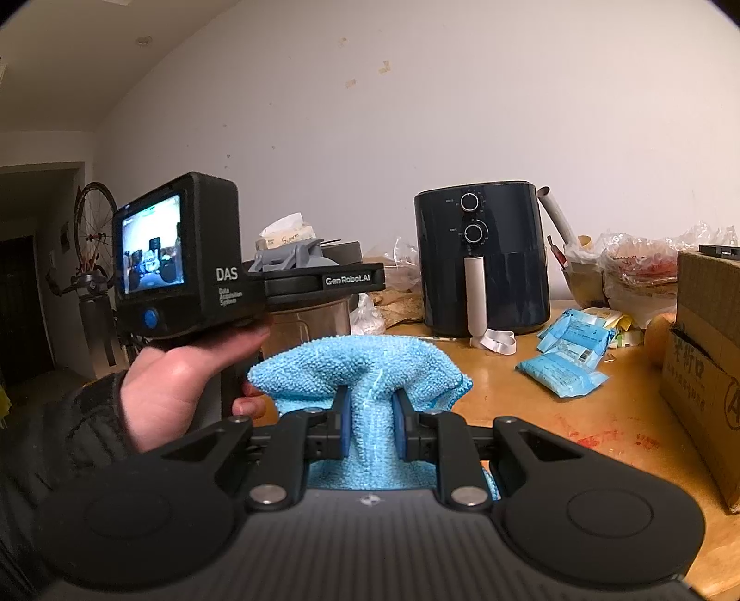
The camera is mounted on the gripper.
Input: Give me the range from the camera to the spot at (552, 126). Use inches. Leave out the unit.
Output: 33.0
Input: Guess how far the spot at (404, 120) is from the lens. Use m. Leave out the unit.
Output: 1.029
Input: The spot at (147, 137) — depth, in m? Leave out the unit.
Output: 1.604
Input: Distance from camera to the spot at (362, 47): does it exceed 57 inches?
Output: No
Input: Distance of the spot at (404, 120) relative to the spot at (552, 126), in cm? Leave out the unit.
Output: 49.3
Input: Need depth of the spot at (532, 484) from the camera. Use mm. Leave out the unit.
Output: 55
